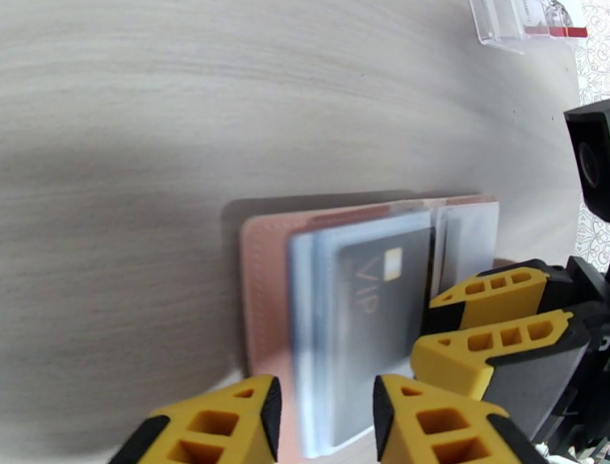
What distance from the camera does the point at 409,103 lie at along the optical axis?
0.436 feet

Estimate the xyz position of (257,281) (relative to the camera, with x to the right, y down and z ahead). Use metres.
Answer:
(-0.013, 0.014, 0.095)

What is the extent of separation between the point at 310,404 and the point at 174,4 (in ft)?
0.441

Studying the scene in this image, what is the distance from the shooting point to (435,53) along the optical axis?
0.141m

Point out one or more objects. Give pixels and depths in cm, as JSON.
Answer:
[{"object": "open card holder", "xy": [265, 314], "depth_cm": 9.8}]

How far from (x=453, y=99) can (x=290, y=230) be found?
0.120 m

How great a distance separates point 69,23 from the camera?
5.5 centimetres

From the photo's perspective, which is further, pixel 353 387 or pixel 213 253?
pixel 353 387

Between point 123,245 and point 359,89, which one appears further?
point 359,89

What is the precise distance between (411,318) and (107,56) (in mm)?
140

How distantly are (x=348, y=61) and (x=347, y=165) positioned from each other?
38 mm

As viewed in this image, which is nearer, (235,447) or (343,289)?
(235,447)

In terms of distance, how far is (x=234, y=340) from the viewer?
0.328 ft

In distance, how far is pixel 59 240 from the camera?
0.215ft

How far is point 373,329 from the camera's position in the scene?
4.61 inches

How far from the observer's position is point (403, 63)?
0.418 feet

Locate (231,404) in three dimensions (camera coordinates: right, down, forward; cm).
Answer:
(-1.7, 4.0, 7.1)

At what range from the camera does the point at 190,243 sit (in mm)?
88
